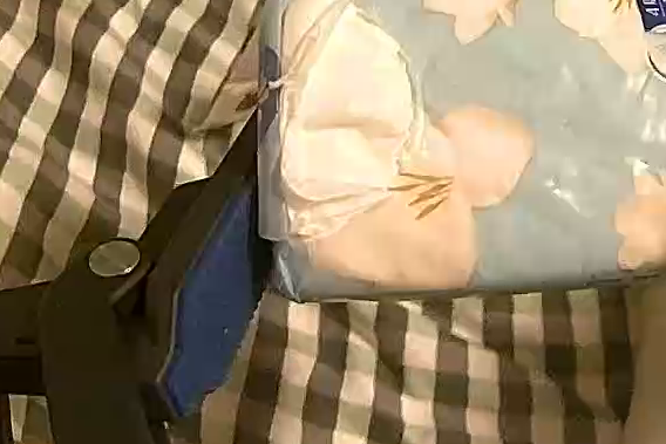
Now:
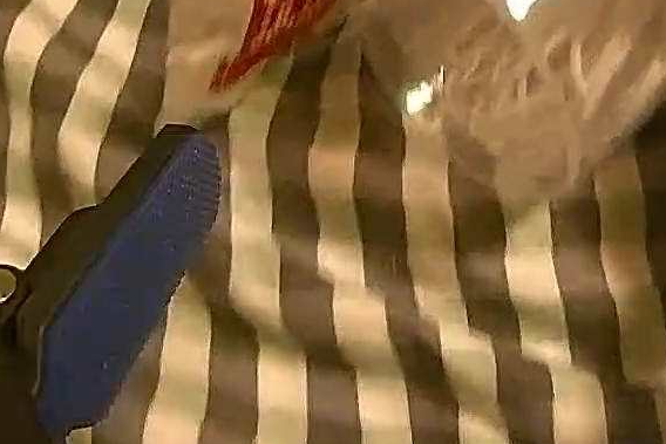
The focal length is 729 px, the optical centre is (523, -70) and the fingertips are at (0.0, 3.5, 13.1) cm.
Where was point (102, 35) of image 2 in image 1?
[150, 56]
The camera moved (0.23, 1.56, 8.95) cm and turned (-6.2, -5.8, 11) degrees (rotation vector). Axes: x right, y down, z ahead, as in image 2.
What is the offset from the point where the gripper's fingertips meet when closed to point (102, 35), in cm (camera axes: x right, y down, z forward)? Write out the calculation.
Match in image 1: (150, 56)
Lens distortion: noticeable, but triangulation still works here
With the camera's turn undone = (150, 56) rotated by (6.2, 5.8, -11) degrees = (265, 30)
Disparity in x = 265 - 102 = 163 px
Pixels from centre = 265 - 523 = -258 px
Depth = (focal length · move right - pixels from centre · move ahead) / disparity = (729 · 0.23 - (-258) · 8.95) / 163 = (167.67 - (-2309.1)) / 163 = 2476.77 / 163 = 15.2 cm
Right of the camera ≈ -10.1 cm
Down from the camera ≈ 2.5 cm
From the fingertips = (right, down, depth) - fingertips = (-10.1, 2.5, 15.2) - (0.0, 3.5, 13.1) = (-10.1, -1.0, 2.1) cm
Between the fingers? no
